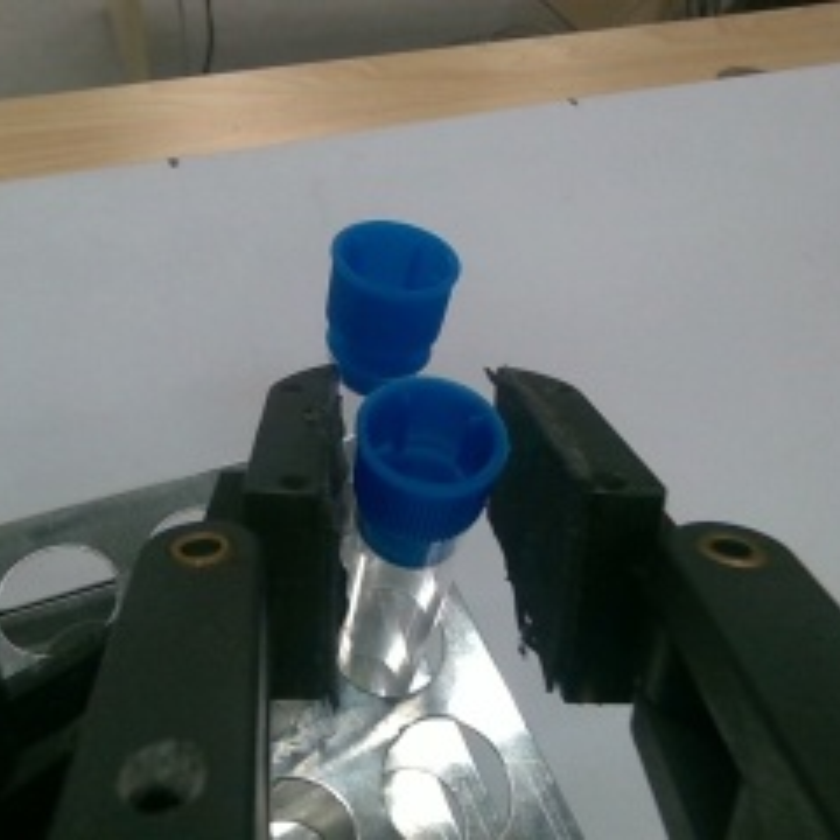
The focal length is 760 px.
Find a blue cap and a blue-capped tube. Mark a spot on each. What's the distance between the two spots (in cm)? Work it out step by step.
Blue cap: pixel (393, 274), depth ≈ 8.4 cm
Blue-capped tube: pixel (428, 435), depth ≈ 7.9 cm
Gap in the image plane ≈ 1.8 cm
Depth gap = 8.4 - 7.9 = 0.5 cm
Straight-line distance = √(gap in the image plane² + depth gap²) = √(1.8² + 0.5²) = 1.9 cm
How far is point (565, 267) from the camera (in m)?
0.30
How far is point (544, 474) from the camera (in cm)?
8.7
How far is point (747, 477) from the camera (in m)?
0.24
